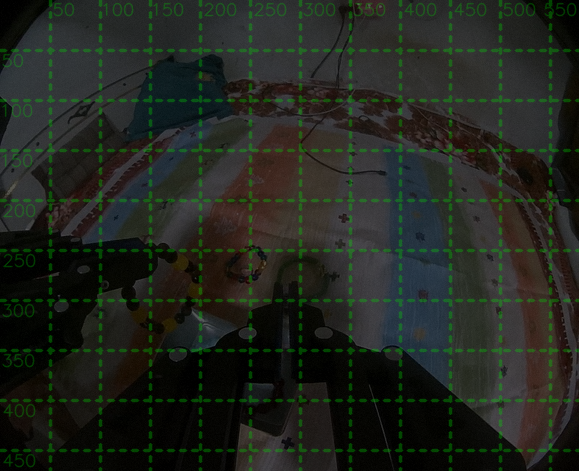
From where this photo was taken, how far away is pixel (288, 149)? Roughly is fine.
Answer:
about 51 centimeters
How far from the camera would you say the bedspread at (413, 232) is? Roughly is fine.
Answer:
about 35 centimeters
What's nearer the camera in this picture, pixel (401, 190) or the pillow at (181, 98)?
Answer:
pixel (401, 190)
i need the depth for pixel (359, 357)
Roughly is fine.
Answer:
about 6 centimeters
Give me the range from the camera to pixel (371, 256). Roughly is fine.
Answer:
about 32 centimeters
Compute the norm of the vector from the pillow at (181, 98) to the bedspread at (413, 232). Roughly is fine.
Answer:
about 84 centimeters
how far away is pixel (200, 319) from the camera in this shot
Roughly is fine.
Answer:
about 23 centimeters
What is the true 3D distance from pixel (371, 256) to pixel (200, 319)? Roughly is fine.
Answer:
about 25 centimeters
